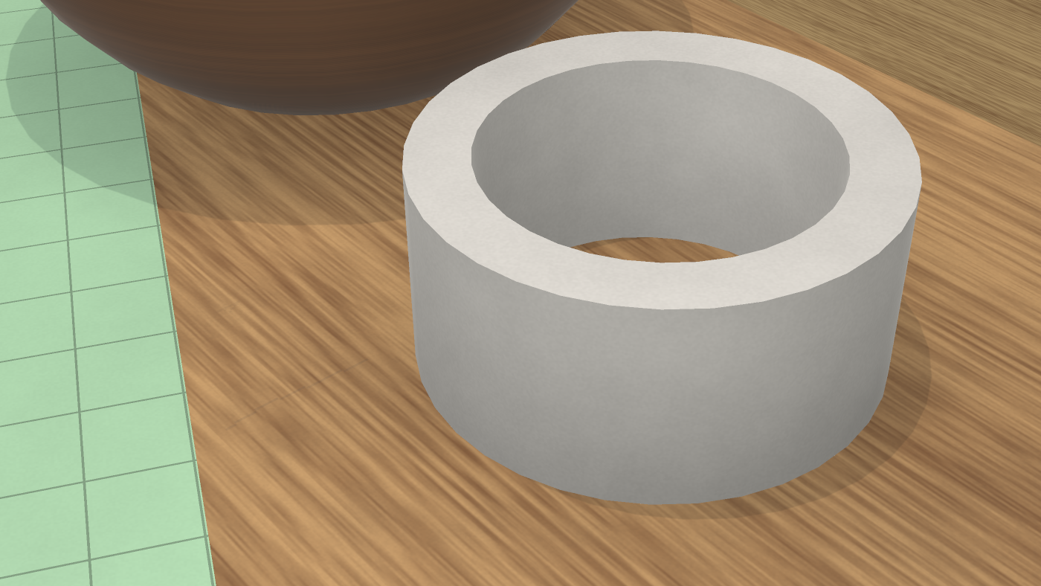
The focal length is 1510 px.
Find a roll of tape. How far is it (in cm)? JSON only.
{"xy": [651, 335], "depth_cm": 26.8}
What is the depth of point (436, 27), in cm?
35.3
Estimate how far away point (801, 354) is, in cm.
27.7
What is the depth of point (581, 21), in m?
0.45
